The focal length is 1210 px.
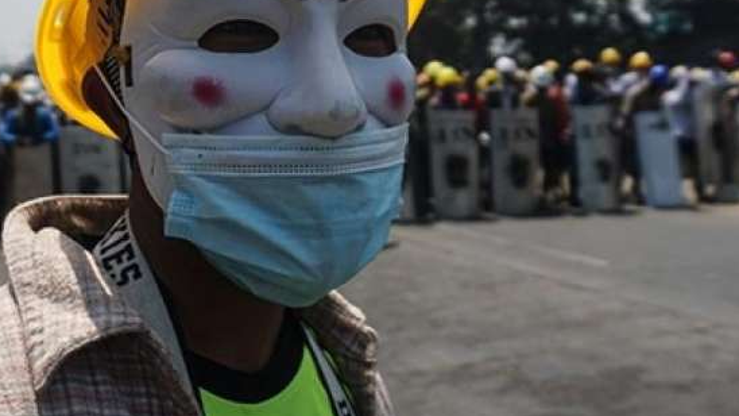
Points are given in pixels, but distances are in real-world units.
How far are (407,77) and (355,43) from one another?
0.09 m

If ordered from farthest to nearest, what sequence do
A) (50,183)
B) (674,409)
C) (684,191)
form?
(684,191) > (50,183) > (674,409)

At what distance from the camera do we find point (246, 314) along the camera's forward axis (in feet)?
5.02

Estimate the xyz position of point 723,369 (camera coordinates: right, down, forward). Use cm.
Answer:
(199, 90, 688)

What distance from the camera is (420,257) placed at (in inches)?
450

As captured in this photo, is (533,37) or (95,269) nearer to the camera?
(95,269)

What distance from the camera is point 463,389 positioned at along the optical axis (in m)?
6.67

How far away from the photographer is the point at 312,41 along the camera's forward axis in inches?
58.9

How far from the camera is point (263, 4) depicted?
147 cm

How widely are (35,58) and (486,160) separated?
46.0 ft

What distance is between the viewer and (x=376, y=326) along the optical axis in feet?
26.6

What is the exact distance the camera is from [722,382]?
21.6 feet

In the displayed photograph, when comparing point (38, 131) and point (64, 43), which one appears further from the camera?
point (38, 131)

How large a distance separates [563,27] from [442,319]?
954 inches

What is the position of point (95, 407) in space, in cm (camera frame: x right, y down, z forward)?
(-29, 21, 127)

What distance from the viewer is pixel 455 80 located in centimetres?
1552

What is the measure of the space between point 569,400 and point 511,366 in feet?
2.57

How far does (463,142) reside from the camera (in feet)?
48.3

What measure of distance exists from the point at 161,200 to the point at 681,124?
15355 millimetres

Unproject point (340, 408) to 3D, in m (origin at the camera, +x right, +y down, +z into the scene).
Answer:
(-0.04, 0.27, 1.65)

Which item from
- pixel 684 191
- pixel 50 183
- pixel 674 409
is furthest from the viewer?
pixel 684 191

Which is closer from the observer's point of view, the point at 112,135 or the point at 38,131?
the point at 112,135

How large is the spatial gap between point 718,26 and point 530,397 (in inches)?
1080
